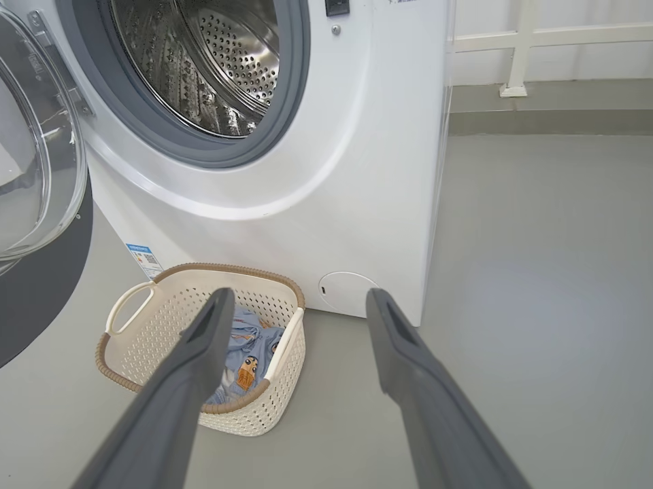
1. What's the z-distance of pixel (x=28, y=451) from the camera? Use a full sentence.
In this image, the depth of pixel (x=28, y=451) is roughly 0.456 m.
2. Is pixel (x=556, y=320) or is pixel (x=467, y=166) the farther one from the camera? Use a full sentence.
Between pixel (x=556, y=320) and pixel (x=467, y=166), the more distant from the lens is pixel (x=467, y=166).
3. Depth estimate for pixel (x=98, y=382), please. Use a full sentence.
Pixel (x=98, y=382) lies at roughly 0.540 m from the camera.
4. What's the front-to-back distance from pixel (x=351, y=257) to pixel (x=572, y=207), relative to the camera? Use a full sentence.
Pixel (x=572, y=207) sits deeper in the scene than pixel (x=351, y=257), by 0.249 m.
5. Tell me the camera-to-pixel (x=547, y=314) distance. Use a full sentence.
The range from the camera to pixel (x=547, y=314) is 0.534 m.
